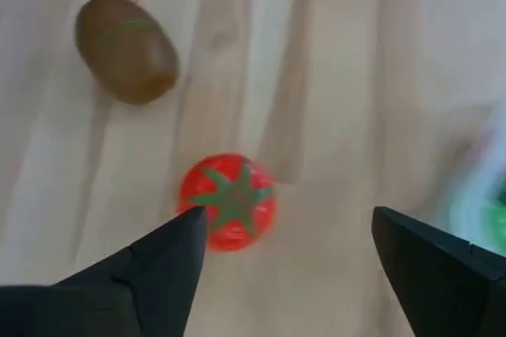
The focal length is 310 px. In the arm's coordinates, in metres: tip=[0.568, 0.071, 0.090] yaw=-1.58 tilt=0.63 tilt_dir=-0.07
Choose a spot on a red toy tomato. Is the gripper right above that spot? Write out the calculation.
Red toy tomato: pixel (228, 202)
Going straight down, the gripper lands at: (278, 233)
Offset right in the image ≈ -0.029 m
Offset up in the image ≈ 0.013 m
Image right, in the arm's axes = (cos(yaw), sin(yaw)) = (cos(-1.58), sin(-1.58)) = (-0.009, -1.000)
Image up, in the arm's axes = (-sin(yaw), cos(yaw)) = (1.000, -0.009)
Move = offset right × image right + offset up × image up = -0.029 × (-0.009, -1.000) + 0.013 × (1.000, -0.009) = (0.013, 0.029) m
Goal = tip + move = (0.568, 0.071) + (0.013, 0.029) = (0.581, 0.100) m
Distance to move = √(0.013² + 0.029²) = 0.032 m
Lined up (within 0.02 m)? 0.032 ≥ 0.02, so no
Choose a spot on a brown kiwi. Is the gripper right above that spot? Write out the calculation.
Brown kiwi: pixel (125, 51)
Going straight down, the gripper lands at: (278, 233)
Offset right in the image ≈ -0.094 m
Offset up in the image ≈ 0.101 m
Image right, in the arm's axes = (cos(yaw), sin(yaw)) = (cos(-1.58), sin(-1.58)) = (-0.009, -1.000)
Image up, in the arm's axes = (-sin(yaw), cos(yaw)) = (1.000, -0.009)
Move = offset right × image right + offset up × image up = -0.094 × (-0.009, -1.000) + 0.101 × (1.000, -0.009) = (0.102, 0.093) m
Goal = tip + move = (0.568, 0.071) + (0.102, 0.093) = (0.670, 0.164) m
Distance to move = √(0.102² + 0.093²) = 0.138 m
Lined up (within 0.02 m)? 0.138 ≥ 0.02, so no
